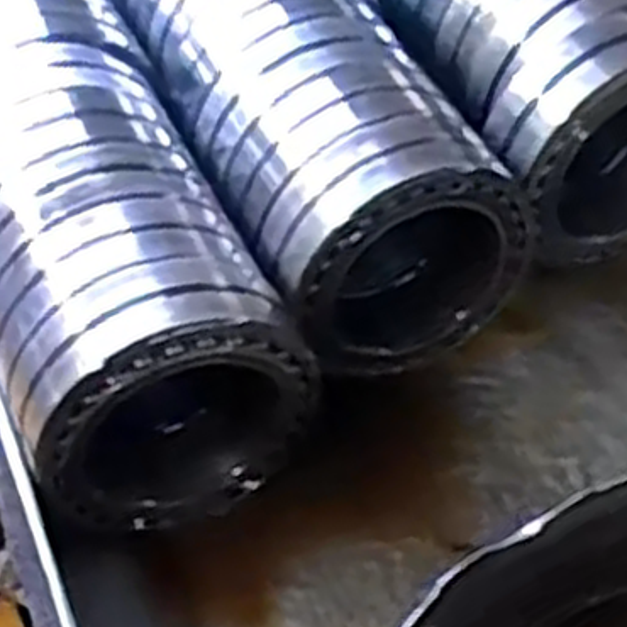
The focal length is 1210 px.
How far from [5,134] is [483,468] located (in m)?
0.444

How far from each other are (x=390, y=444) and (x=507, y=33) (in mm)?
369

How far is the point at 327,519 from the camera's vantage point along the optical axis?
890mm

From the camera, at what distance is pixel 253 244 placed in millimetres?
916

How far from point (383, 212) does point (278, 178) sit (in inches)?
3.89

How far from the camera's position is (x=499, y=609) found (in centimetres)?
65.8

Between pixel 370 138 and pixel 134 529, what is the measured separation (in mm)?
330

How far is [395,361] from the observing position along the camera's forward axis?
0.956 meters

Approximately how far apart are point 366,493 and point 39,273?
0.287 meters

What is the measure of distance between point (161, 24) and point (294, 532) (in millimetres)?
476

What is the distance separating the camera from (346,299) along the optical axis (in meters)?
0.996

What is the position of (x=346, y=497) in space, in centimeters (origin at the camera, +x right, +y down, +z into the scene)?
(2.5, 13.9, 90.2)

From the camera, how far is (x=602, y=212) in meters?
1.098

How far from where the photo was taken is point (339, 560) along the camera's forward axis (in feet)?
2.839

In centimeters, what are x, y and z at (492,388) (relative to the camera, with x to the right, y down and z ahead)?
(14.3, 6.1, 96.2)

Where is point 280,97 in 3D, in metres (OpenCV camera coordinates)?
(-0.025, -0.164, 0.942)

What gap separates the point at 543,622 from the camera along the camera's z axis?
684 mm

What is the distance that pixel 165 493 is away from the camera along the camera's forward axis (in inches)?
33.61
